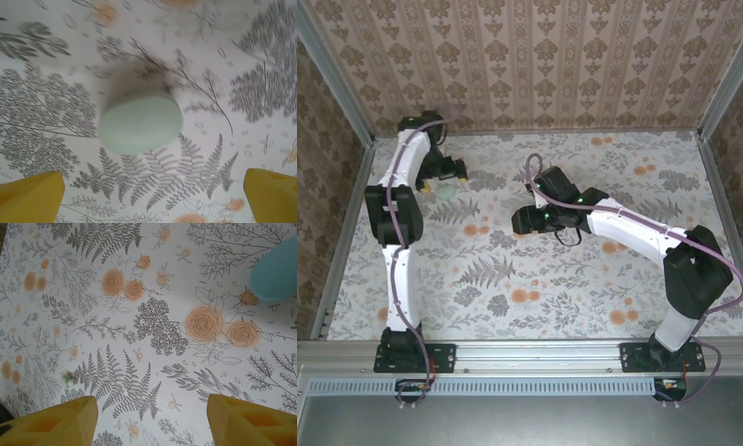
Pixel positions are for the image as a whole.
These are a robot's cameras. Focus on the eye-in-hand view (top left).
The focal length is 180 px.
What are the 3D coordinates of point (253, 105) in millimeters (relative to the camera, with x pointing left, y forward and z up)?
(-86, 149, 5)

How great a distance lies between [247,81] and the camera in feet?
0.462

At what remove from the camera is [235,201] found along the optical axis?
0.638 feet

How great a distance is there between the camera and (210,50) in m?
0.130

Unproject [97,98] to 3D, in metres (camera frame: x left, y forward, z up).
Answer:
(0.040, 0.138, 0.010)

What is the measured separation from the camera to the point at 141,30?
12.1 centimetres

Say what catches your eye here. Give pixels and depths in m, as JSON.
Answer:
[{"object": "charging case", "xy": [141, 121], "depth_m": 0.123}]

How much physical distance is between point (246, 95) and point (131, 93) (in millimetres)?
92

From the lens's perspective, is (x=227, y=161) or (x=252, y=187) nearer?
(x=252, y=187)

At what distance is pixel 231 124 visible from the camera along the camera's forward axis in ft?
0.510

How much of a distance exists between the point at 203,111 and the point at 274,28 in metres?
0.076

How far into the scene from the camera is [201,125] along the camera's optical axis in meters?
0.154

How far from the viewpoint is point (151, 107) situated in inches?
4.87

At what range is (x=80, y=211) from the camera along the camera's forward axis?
185 mm

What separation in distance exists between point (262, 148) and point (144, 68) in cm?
13.3

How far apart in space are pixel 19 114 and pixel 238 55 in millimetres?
172

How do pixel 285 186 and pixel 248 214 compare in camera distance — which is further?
pixel 248 214

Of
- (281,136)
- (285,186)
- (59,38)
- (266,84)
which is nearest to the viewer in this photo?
(285,186)
